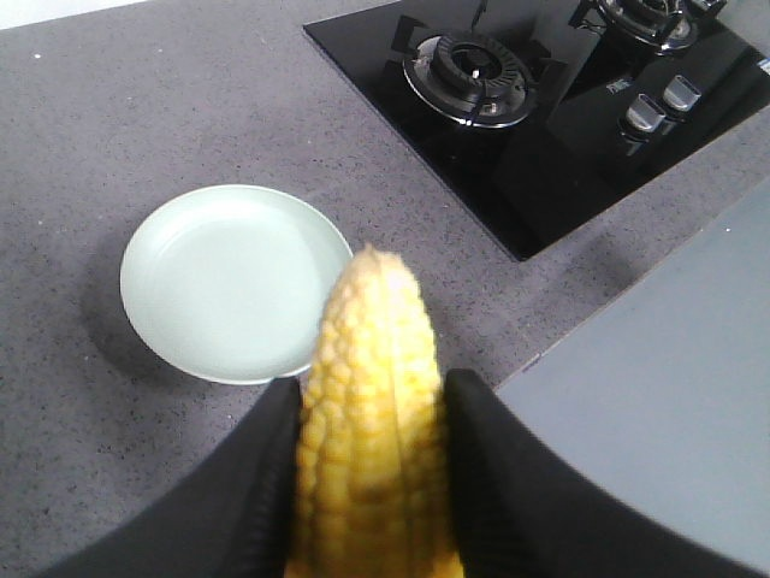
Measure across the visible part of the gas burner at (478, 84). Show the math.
Actual span ≈ 15.1 cm
Edges: (422, 42), (522, 117)
Span in the image = √((522 - 422)² + (117 - 42)²) = 125 px
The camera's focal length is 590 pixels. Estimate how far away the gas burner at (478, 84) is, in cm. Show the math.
Depth = focal length × actual span / span in the image = 590 × 15.1 / 125 = 71.3 cm
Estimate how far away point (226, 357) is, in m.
0.47
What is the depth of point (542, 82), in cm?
77.1
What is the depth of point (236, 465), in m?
0.08
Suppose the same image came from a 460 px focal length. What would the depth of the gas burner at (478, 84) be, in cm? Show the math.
Depth = focal length × actual span / span in the image = 460 × 15.1 / 125 = 55.6 cm
